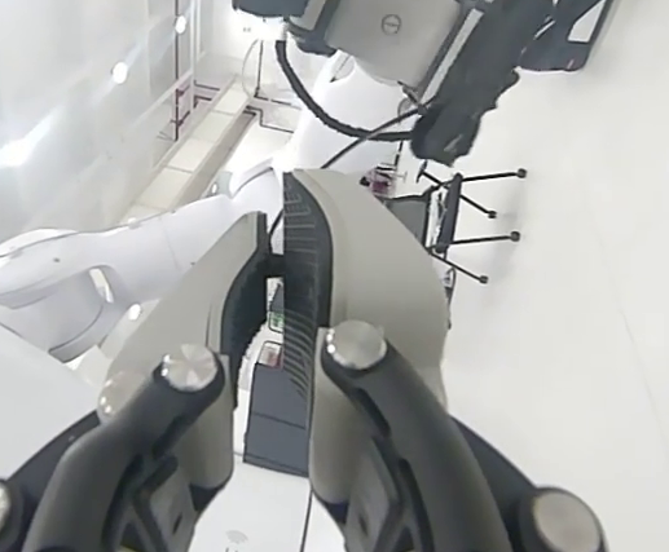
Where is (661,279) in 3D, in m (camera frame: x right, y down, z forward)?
(0.980, -0.009, 1.896)

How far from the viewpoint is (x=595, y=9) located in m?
2.75

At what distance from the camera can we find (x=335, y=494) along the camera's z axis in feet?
0.33

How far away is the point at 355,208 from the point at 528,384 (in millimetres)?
2842

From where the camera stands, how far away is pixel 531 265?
10.140 feet

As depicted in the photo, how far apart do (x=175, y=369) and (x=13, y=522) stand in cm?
2.8

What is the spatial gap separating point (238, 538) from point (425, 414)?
318mm

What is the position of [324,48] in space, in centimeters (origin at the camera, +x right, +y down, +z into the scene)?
(-0.6, -10.1, 24.3)

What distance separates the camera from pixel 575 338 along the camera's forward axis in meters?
2.41

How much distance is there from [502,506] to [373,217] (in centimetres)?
5.3

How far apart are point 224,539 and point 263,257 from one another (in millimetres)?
298

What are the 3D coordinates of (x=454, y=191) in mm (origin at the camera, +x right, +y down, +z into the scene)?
(744, -575, 3792)

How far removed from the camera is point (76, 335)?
56.9 cm

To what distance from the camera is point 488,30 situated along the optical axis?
224 mm

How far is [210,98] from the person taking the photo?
826.8cm

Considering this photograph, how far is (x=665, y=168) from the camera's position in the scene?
1.99 meters

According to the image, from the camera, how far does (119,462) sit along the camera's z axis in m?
0.07
